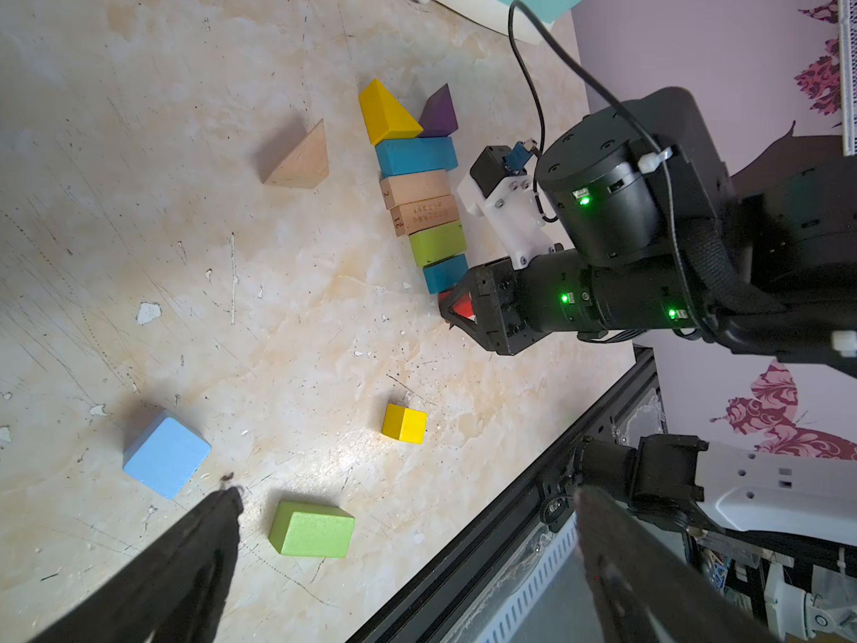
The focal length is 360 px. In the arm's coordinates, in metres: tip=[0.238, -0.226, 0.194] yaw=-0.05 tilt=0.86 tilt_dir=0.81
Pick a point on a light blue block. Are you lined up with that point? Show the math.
Light blue block: at (167, 454)
Going straight down, the gripper lands at: (235, 423)
Offset right in the picture ≈ -0.041 m
Offset up in the picture ≈ -0.008 m
Picture right, in the arm's axes = (cos(yaw), sin(yaw)) = (cos(-0.05), sin(-0.05)) = (0.999, -0.050)
Picture up, in the arm's axes = (-sin(yaw), cos(yaw)) = (0.050, 0.999)
Move = offset right × picture right + offset up × picture up = -0.041 × (0.999, -0.050) + (-0.008) × (0.050, 0.999) = (-0.041, -0.006) m
Target = tip + move = (0.238, -0.226) + (-0.041, -0.006) = (0.197, -0.232) m
Length of the move = √((-0.041)² + (-0.006)²) = 0.041 m
Lined up (within 0.02 m)? 0.041 ≥ 0.02, so no
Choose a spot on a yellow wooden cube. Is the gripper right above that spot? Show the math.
Yellow wooden cube: at (403, 423)
Going straight down, the gripper lands at: (235, 423)
Offset right in the picture ≈ 0.122 m
Offset up in the picture ≈ -0.009 m
Picture right, in the arm's axes = (cos(yaw), sin(yaw)) = (cos(-0.05), sin(-0.05)) = (0.999, -0.050)
Picture up, in the arm's axes = (-sin(yaw), cos(yaw)) = (0.050, 0.999)
Move = offset right × picture right + offset up × picture up = 0.122 × (0.999, -0.050) + (-0.009) × (0.050, 0.999) = (0.121, -0.015) m
Target = tip + move = (0.238, -0.226) + (0.121, -0.015) = (0.359, -0.241) m
Length of the move = √(0.121² + (-0.015)²) = 0.122 m
Lined up (within 0.02 m)? 0.122 ≥ 0.02, so no
